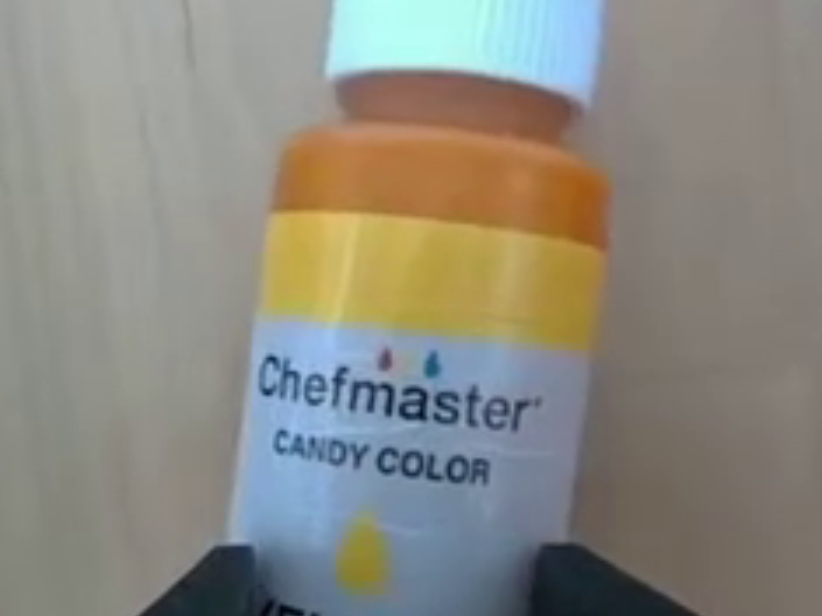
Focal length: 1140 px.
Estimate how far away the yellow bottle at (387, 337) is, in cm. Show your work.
Actual size ≈ 2.9 cm
Edges: (257, 320), (590, 365)
Size in pixels = √((590 − 257)² + (365 − 320)²) = 336 px
Distance = focal length × actual size / size in pixels = 1140 × 2.9 / 336 = 9.8 cm
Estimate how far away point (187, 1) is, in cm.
11.3
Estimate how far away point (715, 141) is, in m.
0.11
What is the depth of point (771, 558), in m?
0.11
